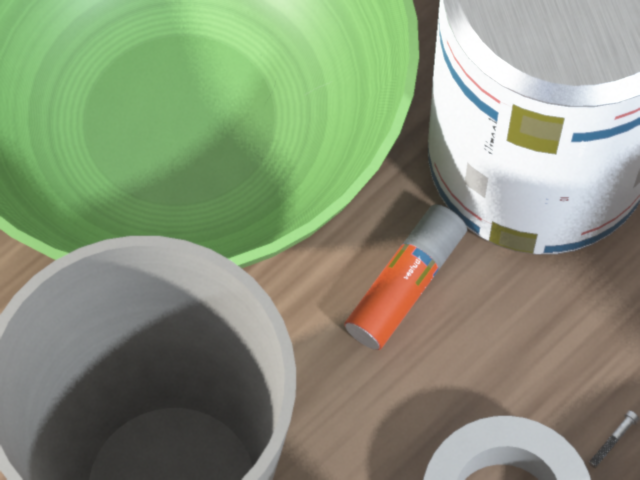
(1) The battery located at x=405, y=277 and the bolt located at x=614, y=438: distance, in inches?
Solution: 3.2
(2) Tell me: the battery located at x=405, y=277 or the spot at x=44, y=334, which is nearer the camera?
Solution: spot at x=44, y=334
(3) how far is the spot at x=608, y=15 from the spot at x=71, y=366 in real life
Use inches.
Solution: 7.1
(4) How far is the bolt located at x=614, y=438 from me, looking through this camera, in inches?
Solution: 21.9
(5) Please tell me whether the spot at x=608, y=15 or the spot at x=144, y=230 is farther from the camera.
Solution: spot at x=144, y=230
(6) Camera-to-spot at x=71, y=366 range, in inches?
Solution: 20.2
